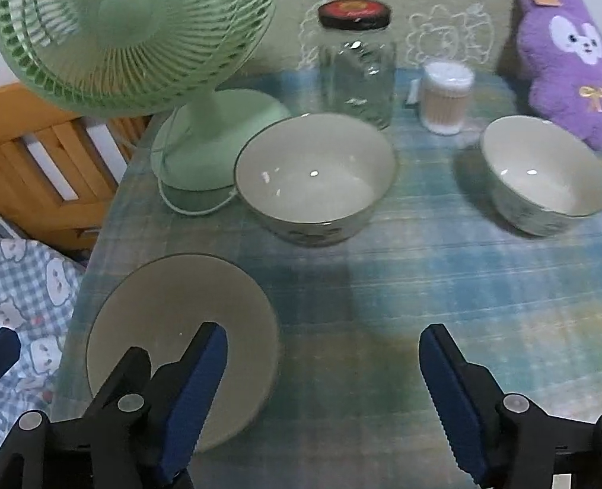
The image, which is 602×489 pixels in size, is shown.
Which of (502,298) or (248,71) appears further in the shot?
(248,71)

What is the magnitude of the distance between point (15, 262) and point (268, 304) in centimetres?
72.7

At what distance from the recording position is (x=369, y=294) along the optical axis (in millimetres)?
285

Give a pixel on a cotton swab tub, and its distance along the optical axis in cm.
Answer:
(447, 97), 34.7 cm

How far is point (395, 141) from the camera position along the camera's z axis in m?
0.388

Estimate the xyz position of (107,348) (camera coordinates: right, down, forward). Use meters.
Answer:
(-0.127, 0.068, 0.209)

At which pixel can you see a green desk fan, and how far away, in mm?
[136,26], 186 mm

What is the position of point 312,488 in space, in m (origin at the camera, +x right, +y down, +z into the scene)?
(0.005, 0.163, 0.205)

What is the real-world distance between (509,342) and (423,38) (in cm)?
39.6

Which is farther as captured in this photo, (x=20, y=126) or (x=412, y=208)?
(x=20, y=126)

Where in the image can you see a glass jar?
(358, 67)

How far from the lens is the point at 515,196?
0.241m

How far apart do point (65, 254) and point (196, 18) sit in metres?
0.809

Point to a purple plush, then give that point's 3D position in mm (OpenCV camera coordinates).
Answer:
(569, 62), at (312, -214, 304)

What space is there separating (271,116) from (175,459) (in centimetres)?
38.9

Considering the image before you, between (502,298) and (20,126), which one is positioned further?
(20,126)

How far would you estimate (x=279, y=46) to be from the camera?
0.443 m

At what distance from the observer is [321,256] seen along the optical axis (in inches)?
12.27

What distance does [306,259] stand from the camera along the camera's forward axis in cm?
31.1

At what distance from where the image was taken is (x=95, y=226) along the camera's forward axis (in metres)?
0.728

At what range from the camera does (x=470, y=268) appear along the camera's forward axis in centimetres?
28.7
